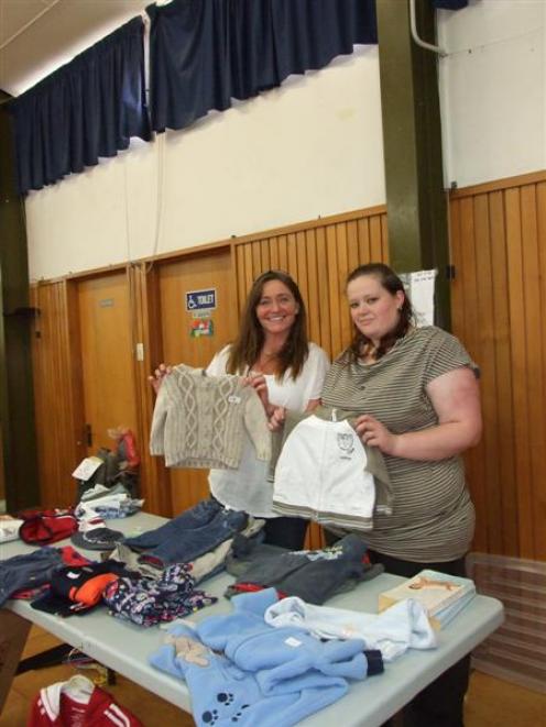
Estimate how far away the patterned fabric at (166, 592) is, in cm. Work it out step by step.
Edges: (114, 616), (212, 596)
Real size: about 26.9 cm
Apparent size = sqrt((212 - 114)^2 + (616 - 596)^2) = 100 px
Focal length: about 590 px
Distance = focal length * real size / apparent size = 590 * 26.9 / 100 = 158.7 cm
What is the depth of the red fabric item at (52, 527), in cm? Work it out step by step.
Edges: (19, 530), (78, 526)
Real size: about 23.9 cm
Apparent size = sqrt((78 - 19)^2 + (530 - 526)^2) = 59 px
Distance = focal length * real size / apparent size = 590 * 23.9 / 59 = 239.0 cm
